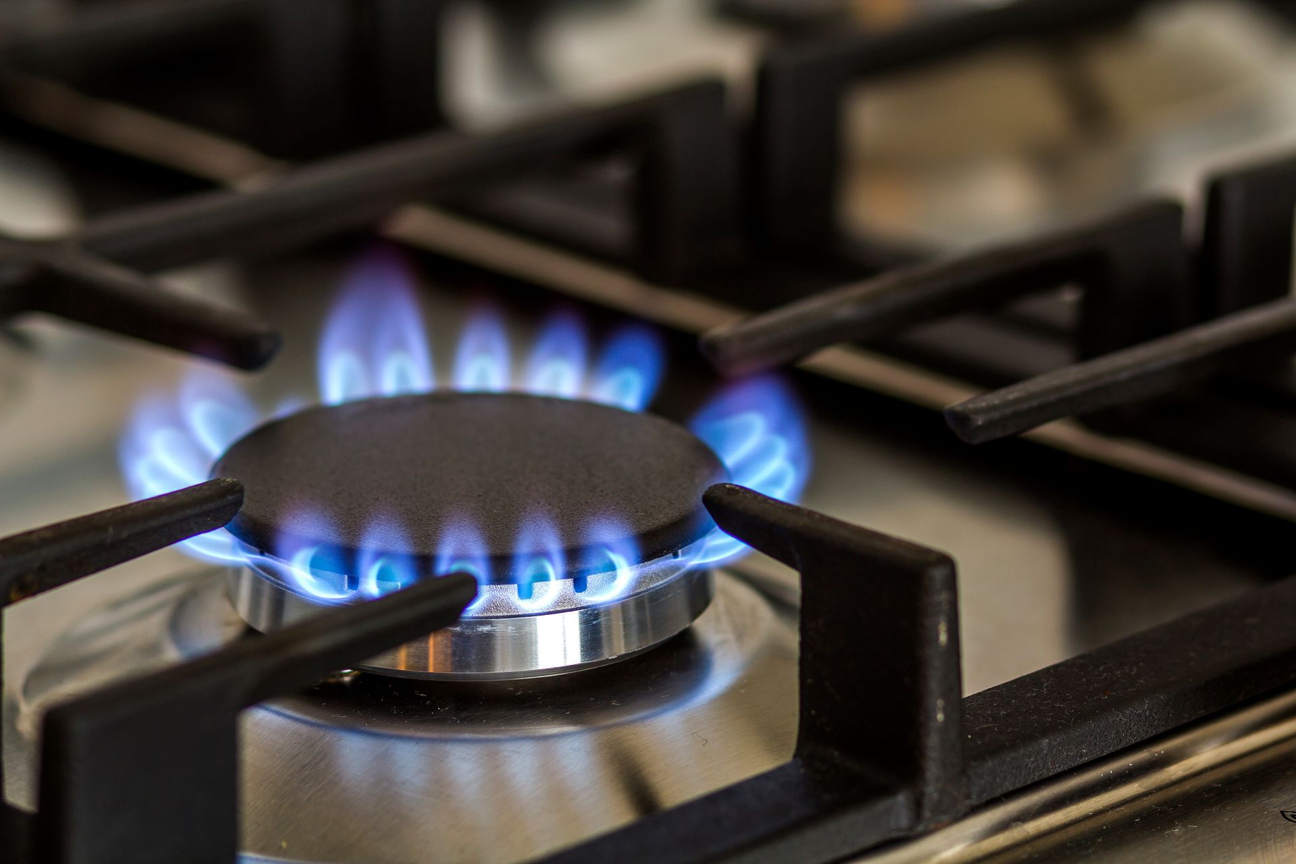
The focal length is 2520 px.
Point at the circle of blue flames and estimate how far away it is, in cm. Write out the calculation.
Position in the image: (482, 363)
Opposite edges: (125, 435), (804, 435)
Apparent size = 804 - 125 = 679 px
Actual size ≈ 11.5 cm
Depth = focal length * actual size / apparent size = 2520 * 11.5 / 679 = 42.7 cm
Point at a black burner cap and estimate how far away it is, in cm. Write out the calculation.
Position in the image: (470, 478)
Opposite edges: (212, 474), (722, 478)
Apparent size = sqrt((722 - 212)^2 + (478 - 474)^2) = 510 px
Actual size ≈ 7.1 cm
Depth = focal length * actual size / apparent size = 2520 * 7.1 / 510 = 35.1 cm
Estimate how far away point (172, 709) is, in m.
0.276
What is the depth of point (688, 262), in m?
0.480
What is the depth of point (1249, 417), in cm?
39.6
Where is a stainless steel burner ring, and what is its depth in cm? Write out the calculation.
Position in the image: (518, 634)
Opposite edges: (253, 626), (708, 603)
Apparent size = sqrt((708 - 253)^2 + (626 - 603)^2) = 456 px
Actual size ≈ 6.1 cm
Depth = focal length * actual size / apparent size = 2520 * 6.1 / 456 = 33.7 cm
